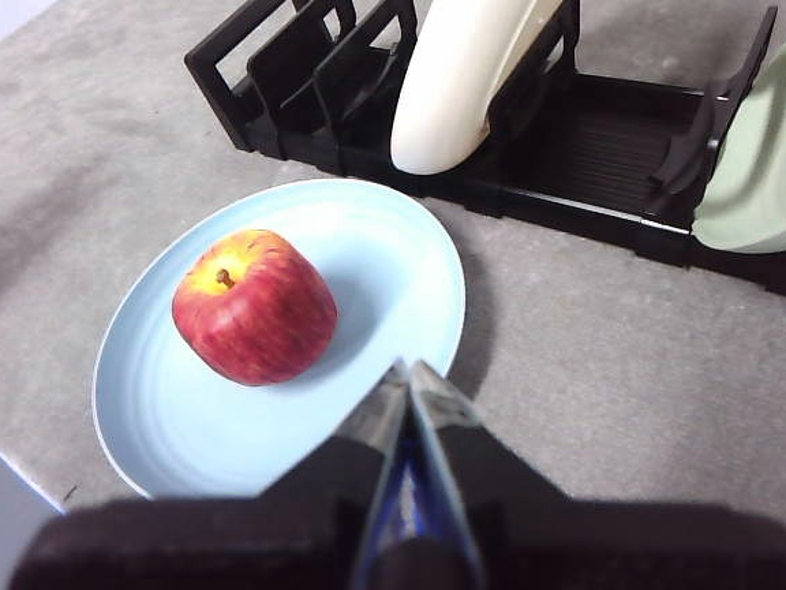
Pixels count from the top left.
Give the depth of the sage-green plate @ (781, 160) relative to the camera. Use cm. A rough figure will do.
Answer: 30
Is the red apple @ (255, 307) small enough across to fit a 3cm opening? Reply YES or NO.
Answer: NO.
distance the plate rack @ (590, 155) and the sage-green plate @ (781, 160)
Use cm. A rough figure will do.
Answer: 10
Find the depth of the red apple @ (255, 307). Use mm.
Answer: 257
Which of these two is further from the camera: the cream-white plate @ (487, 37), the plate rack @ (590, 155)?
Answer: plate rack
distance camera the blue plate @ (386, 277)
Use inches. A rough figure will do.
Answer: 13
